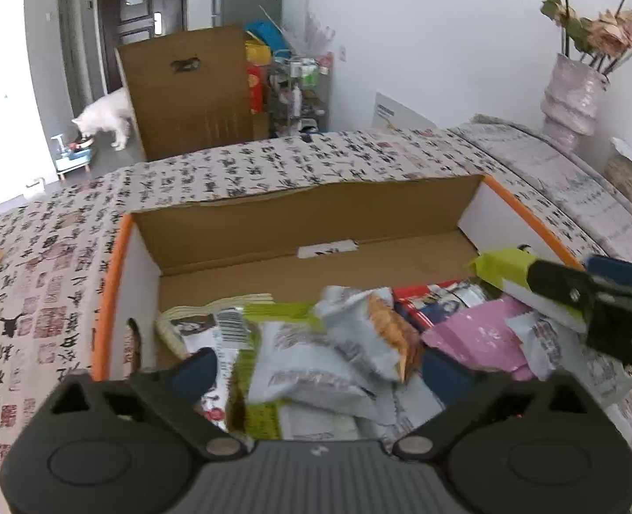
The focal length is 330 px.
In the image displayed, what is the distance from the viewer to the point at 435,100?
3.465 ft

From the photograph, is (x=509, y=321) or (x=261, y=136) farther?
(x=261, y=136)

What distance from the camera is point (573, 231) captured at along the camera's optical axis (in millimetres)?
359

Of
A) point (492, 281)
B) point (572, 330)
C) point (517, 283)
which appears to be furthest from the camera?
point (492, 281)

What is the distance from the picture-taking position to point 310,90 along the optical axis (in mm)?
1754

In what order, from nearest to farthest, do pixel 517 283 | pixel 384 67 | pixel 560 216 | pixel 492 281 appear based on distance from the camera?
pixel 517 283, pixel 492 281, pixel 560 216, pixel 384 67

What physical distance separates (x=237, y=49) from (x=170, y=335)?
37.98 inches

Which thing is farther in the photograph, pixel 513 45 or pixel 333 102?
pixel 333 102

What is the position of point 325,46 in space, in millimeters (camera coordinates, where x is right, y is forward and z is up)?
(50, 1719, 1290)

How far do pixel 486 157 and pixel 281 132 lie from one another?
66.15 inches

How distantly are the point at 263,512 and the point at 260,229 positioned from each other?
0.239 meters

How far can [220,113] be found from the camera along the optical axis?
36.33 inches

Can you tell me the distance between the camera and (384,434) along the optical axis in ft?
0.509

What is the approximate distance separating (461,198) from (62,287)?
407 millimetres

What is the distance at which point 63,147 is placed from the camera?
1879mm

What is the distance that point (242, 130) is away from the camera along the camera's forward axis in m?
1.003

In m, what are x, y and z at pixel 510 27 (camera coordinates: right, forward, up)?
(0.553, 0.644, 0.670)

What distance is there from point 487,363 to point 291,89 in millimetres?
1962

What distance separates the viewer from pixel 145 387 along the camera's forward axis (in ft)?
0.252

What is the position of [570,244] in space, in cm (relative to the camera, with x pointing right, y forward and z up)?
(33.8, 34.0, 2.1)

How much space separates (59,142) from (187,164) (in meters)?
2.384

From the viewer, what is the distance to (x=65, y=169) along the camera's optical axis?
6.252 ft

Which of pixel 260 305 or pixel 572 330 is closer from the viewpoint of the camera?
pixel 572 330
